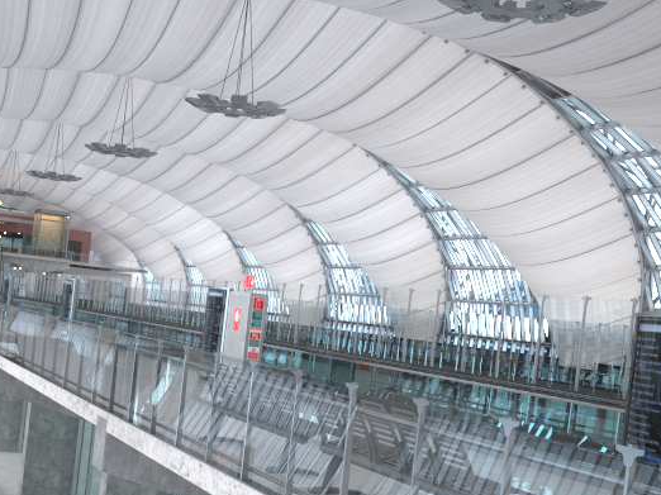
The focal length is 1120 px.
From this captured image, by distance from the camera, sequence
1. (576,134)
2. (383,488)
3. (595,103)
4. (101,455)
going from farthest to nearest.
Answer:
(576,134)
(595,103)
(101,455)
(383,488)

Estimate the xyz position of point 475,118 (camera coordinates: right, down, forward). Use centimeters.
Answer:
(656, -588, 5286)

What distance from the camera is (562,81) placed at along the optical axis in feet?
139

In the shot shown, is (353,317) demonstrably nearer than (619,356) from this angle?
No

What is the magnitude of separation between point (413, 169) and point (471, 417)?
52.3 meters

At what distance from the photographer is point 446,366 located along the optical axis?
1883 cm

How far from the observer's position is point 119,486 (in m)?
24.3

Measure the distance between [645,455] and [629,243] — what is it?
53251mm

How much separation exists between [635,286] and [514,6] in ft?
110

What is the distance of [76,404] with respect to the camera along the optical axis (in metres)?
15.8

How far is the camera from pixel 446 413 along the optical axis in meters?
6.85

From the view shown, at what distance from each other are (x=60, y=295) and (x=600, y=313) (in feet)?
118

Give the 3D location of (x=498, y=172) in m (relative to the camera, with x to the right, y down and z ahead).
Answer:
(8.00, -3.56, 55.63)

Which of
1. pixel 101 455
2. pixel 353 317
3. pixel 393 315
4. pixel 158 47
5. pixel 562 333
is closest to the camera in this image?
pixel 101 455

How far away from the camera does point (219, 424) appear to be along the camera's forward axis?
10350 millimetres

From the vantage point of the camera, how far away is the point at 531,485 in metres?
6.01

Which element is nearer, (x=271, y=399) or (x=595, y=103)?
(x=271, y=399)

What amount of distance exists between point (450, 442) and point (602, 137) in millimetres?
47320

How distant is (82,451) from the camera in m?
33.2

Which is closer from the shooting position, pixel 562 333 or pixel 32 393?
pixel 562 333

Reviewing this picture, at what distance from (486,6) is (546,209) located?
30.6 meters

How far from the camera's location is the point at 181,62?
5008cm

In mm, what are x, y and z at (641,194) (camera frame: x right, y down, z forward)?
(14275, -2408, 54096)
